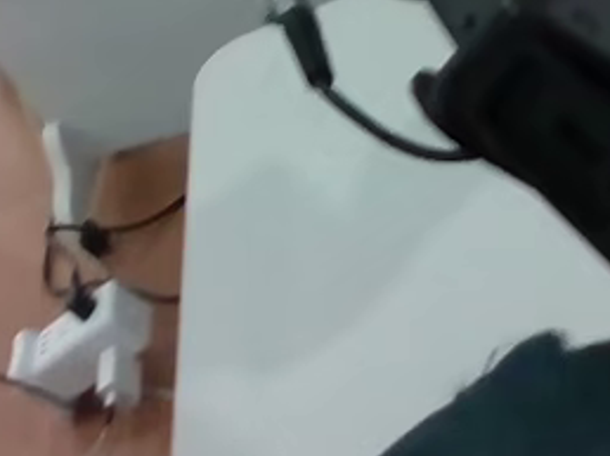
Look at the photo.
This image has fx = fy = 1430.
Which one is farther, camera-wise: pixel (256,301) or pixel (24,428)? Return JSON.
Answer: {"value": "pixel (24,428)"}
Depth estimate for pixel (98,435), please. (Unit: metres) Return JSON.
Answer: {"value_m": 1.63}
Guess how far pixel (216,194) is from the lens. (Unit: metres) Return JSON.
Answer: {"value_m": 0.66}
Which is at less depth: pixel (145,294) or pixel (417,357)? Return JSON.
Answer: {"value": "pixel (417,357)"}
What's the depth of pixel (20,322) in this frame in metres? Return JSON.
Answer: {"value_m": 1.85}
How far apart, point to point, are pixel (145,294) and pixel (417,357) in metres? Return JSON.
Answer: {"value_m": 1.25}
